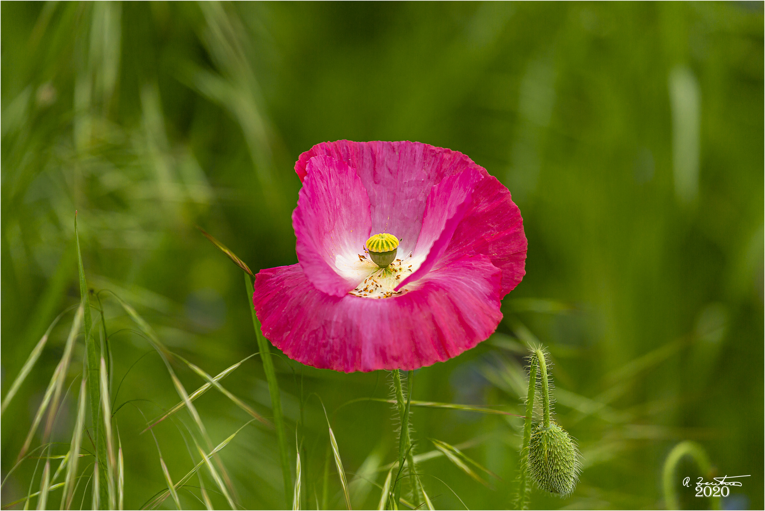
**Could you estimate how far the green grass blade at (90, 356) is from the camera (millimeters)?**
roughly 202 mm

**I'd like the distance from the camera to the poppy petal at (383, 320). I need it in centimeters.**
roughly 19.0 cm

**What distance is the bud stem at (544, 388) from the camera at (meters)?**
roughly 0.198 m

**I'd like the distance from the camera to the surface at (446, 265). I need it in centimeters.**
roughly 21.1 cm

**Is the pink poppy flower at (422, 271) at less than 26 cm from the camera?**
yes

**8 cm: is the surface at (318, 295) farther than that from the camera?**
yes

